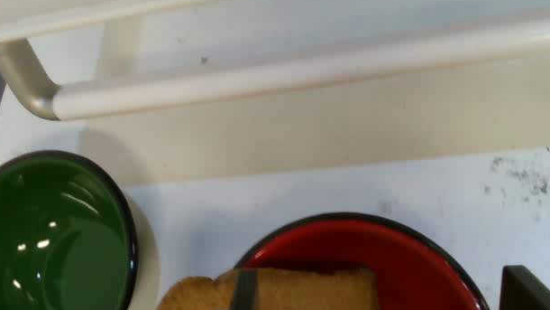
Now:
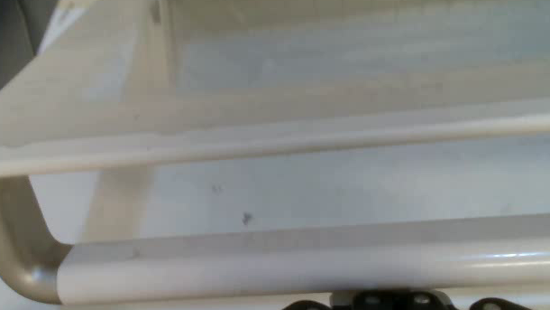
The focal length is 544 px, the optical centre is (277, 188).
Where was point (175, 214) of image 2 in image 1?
[152, 62]
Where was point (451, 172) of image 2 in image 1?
[361, 9]
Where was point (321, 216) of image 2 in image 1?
[259, 54]
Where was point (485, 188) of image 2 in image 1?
[387, 20]
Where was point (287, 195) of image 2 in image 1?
[234, 40]
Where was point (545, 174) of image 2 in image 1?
[436, 4]
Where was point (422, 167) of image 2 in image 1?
[339, 8]
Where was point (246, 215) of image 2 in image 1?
[203, 58]
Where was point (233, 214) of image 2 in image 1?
[194, 58]
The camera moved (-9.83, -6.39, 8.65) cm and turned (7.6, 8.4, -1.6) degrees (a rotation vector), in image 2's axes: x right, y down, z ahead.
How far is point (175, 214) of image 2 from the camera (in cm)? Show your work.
In image 1: (152, 62)
Lens distortion: small
Without the rotation = (152, 62) rotated by (-7.6, -8.4, 1.6) degrees = (71, 128)
Shift in x = 71 - 175 = -104 px
Pixels from centre = 71 - 277 = -206 px
Depth = (focal length * move right - pixels from centre * move ahead) / shift = (544 * (-9.83) - (-206) * 8.65) / (-104) = (-5347.52 - (-1781.9)) / (-104) = -3565.62 / (-104) = 34.3 cm
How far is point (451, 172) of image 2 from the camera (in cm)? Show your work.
In image 1: (361, 9)
Lens distortion: small
Without the rotation = (361, 9) rotated by (-7.6, -8.4, 1.6) degrees = (283, 89)
Shift in x = 283 - 451 = -168 px
Pixels from centre = 283 - 277 = 6 px
Depth = (focal length * move right - pixels from centre * move ahead) / shift = (544 * (-9.83) - 6 * 8.65) / (-168) = (-5347.52 - 51.9) / (-168) = -5399.42 / (-168) = 32.1 cm
